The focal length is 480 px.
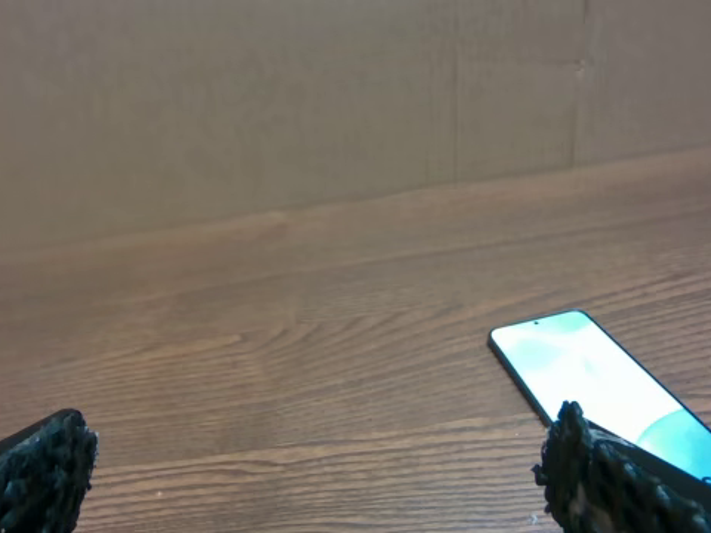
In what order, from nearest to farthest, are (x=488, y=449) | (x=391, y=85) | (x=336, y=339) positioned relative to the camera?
(x=488, y=449)
(x=336, y=339)
(x=391, y=85)

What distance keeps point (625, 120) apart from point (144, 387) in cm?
62.1

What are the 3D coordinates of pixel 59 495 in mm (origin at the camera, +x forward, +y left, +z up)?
(82, 53, -41)

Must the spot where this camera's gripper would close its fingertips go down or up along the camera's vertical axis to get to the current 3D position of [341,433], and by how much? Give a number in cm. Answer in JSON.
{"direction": "down", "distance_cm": 7.2}

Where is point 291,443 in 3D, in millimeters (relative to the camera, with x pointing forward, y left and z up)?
(304, 41, -113)

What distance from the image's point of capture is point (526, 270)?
44.0cm

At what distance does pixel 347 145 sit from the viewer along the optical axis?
0.596 m

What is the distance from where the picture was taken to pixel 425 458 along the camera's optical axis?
0.285 m

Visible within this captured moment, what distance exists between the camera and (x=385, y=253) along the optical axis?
1.620ft

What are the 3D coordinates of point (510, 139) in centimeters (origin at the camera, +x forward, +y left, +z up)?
(61.1, -19.1, 15.8)

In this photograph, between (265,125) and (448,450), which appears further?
(265,125)

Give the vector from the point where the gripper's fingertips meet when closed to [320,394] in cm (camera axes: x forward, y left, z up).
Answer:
(24.3, 1.8, -5.6)

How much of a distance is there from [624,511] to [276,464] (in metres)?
0.246

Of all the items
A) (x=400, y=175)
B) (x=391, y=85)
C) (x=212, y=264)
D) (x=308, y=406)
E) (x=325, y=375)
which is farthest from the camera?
(x=400, y=175)

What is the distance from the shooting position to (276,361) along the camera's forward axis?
37.3 cm

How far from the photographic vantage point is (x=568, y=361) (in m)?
0.326

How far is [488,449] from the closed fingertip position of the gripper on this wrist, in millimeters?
220

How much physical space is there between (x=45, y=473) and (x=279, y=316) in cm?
34.5

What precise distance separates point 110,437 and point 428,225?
1.209ft

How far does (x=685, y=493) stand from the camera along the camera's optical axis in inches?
2.66

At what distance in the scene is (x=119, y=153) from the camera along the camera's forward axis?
0.574 metres

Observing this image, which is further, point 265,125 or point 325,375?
point 265,125

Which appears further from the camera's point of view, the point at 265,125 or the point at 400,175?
the point at 400,175

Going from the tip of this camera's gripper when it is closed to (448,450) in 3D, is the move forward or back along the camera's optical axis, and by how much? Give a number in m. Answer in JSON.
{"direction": "forward", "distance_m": 0.192}

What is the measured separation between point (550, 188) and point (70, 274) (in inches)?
22.64

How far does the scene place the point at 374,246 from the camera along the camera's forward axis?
0.512 meters

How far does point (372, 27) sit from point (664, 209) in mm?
362
